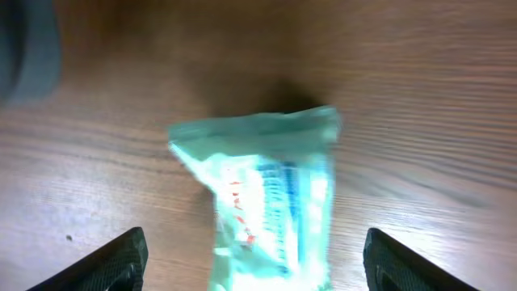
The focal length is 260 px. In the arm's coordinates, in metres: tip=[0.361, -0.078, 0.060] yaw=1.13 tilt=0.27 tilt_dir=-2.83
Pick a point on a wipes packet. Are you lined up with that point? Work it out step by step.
Wipes packet: at (255, 156)
Going straight down, the gripper lands at: (266, 209)
Offset right in the image ~ -0.006 m
Offset up in the image ~ 0.024 m
Image right, in the arm's axes = (cos(yaw), sin(yaw)) = (cos(1.13), sin(1.13)) = (0.427, 0.904)
Image up, in the arm's axes = (-sin(yaw), cos(yaw)) = (-0.904, 0.427)
Move = offset right * image right + offset up * image up = -0.006 * (0.427, 0.904) + 0.024 * (-0.904, 0.427) = (-0.024, 0.005) m
Goal = tip + move = (0.361, -0.078) + (-0.024, 0.005) = (0.337, -0.073) m
Distance to move = sqrt((-0.024)**2 + 0.005**2) = 0.025 m
Lined up (within 0.02 m)? 0.025 >= 0.02, so no
